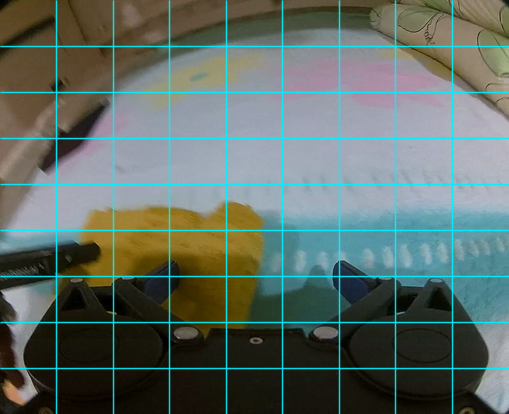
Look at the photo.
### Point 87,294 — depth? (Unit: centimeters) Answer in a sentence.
Point 87,294 sits 6.8 cm from the camera.

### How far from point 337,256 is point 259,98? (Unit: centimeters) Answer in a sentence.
Point 337,256 lies at a distance from point 259,98 of about 28.0 cm.

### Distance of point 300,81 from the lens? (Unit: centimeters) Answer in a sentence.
Point 300,81 is at a depth of 35.4 cm.

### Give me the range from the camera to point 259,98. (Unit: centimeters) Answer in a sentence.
The distance between the lens and point 259,98 is 34.5 cm.

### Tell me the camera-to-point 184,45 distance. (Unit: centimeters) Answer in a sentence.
Point 184,45 is at a depth of 78.3 cm.

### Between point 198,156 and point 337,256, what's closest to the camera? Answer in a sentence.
Of point 198,156 and point 337,256, the one in front from the camera's view is point 337,256.

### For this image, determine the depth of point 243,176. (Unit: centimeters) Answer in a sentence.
From the lens, point 243,176 is about 24.6 cm away.

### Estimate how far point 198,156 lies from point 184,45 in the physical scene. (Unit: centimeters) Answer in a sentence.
As the crow flies, point 184,45 to point 198,156 is 82.7 cm.

